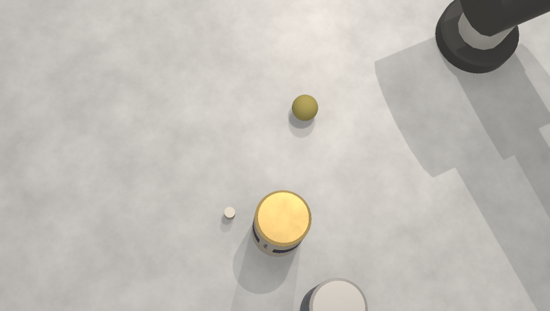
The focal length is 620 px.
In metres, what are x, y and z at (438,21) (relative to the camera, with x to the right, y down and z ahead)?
(0.266, -0.218, 1.014)

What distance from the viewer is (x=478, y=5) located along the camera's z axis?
88.1 cm

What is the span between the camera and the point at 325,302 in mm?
777

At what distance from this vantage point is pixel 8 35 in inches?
38.07

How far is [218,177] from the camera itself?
0.93 m

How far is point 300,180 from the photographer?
934 millimetres

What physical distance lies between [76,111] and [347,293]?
48.4 cm

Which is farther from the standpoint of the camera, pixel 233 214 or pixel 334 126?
pixel 334 126

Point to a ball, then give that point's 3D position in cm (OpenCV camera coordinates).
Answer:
(305, 107), at (4.5, -7.1, 92.7)

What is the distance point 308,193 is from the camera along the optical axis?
3.050ft

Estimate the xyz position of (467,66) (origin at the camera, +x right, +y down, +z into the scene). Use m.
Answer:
(0.304, -0.141, 0.987)

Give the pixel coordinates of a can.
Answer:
(281, 223)

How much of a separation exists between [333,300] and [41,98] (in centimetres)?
52.8

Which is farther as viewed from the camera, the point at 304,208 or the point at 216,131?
the point at 216,131

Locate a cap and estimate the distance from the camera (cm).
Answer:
(229, 213), 89.4 cm

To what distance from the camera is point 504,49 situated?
3.229 feet

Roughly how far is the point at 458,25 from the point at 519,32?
0.12m

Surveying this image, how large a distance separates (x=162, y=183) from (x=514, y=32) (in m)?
0.60

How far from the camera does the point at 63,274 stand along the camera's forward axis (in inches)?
34.26

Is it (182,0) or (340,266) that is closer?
(340,266)
